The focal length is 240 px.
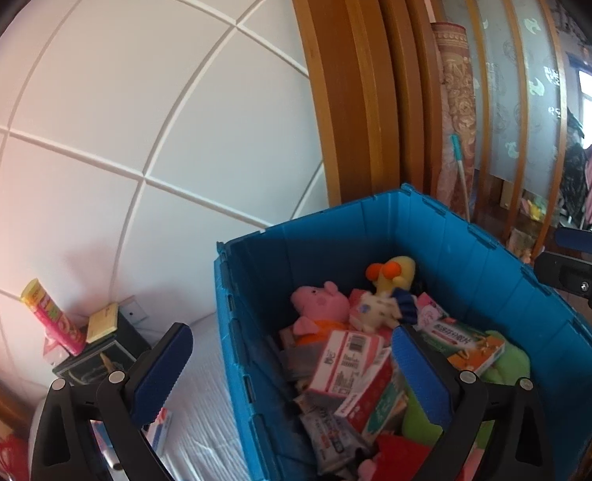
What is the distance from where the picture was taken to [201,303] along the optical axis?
25.76 inches

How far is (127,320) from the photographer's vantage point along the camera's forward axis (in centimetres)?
52.3

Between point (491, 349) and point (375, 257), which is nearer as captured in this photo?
point (491, 349)

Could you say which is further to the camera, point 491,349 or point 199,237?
point 199,237

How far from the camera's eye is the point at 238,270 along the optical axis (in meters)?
0.406

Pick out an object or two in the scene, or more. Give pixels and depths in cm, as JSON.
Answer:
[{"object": "small box", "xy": [160, 426], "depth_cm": 36.4}, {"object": "blue crate", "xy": [227, 300], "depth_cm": 28.5}, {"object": "black box", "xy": [101, 359], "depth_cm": 39.7}, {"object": "blue dress", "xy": [408, 308], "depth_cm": 35.5}]

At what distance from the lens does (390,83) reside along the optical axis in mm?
497

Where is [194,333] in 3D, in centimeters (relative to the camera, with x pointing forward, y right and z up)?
(62.3, -29.5, -26.7)

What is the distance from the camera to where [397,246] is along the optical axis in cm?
52.8

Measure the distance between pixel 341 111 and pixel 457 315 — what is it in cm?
50.8

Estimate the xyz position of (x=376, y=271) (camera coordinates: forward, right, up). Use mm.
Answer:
(508, 176, -66)

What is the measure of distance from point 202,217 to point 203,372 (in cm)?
39.0

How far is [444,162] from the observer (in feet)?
2.531

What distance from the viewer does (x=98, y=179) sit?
389 millimetres

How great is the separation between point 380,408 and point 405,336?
20.8 centimetres

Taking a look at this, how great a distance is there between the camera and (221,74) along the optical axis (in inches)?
17.41

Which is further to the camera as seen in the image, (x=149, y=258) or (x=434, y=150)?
(x=434, y=150)

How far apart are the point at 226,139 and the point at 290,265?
327 millimetres
